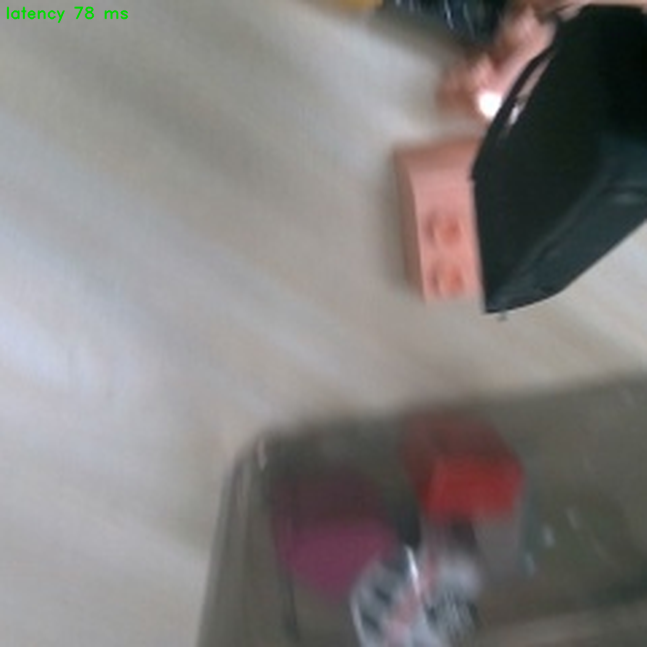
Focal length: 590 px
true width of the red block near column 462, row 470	1.4 inches
